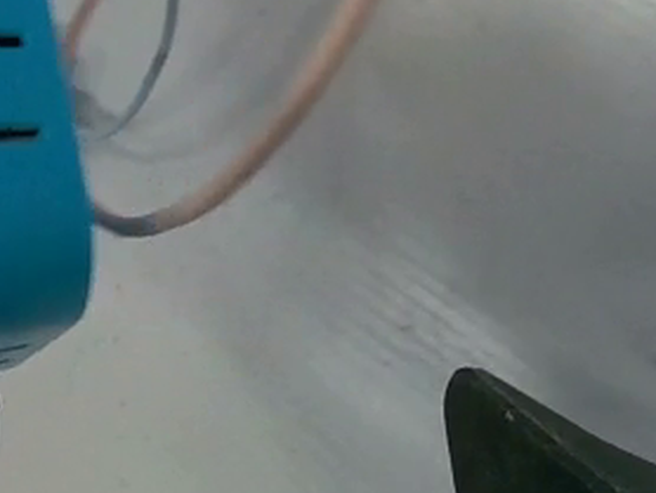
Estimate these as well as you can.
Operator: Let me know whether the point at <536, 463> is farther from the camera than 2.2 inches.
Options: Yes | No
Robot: Yes
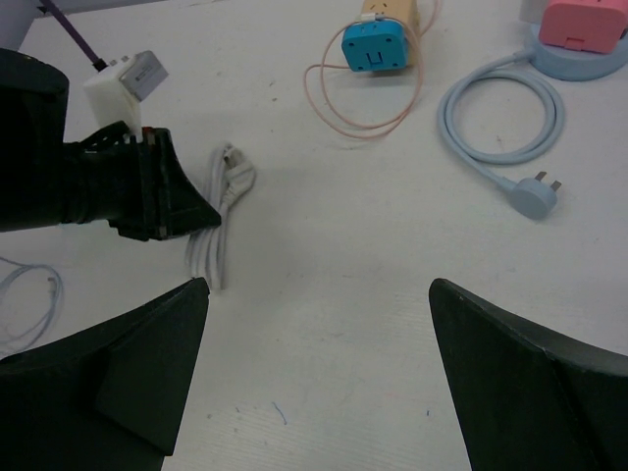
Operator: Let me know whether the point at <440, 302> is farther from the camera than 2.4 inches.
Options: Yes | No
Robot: Yes
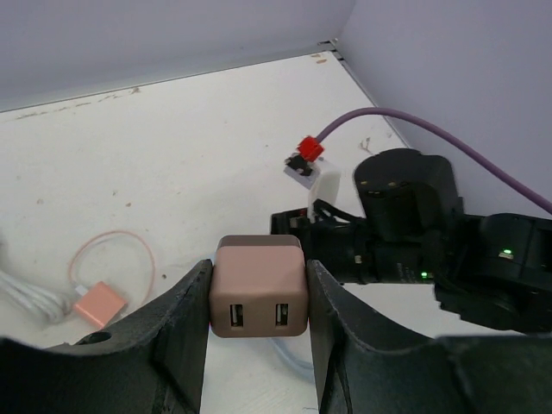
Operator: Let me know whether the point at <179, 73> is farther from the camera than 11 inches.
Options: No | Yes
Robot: Yes
